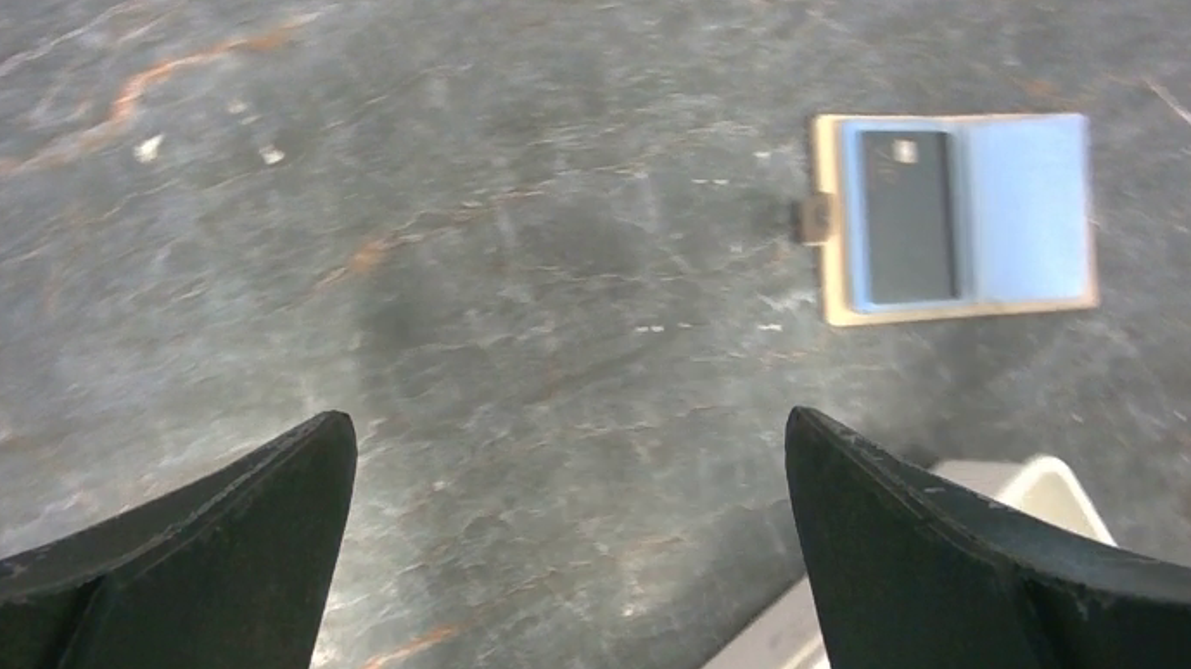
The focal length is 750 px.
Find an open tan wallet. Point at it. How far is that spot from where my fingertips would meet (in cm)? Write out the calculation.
Where the fingertips would meet: pixel (567, 426), depth ≈ 14.9 cm
Open tan wallet: pixel (1025, 210), depth ≈ 38.5 cm
Ahead = object depth - fingertip depth = 38.5 - 14.9 = 23.6 cm
Right of the fingertips ≈ 23.4 cm
Down from the fingertips ≈ -8.2 cm
Total distance = √(ahead² + right² + down²) = √(23.6² + 23.4² + (-8.2)²) = 34.2 cm
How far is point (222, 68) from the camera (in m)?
0.310
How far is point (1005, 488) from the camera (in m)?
0.324
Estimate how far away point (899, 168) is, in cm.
37.2
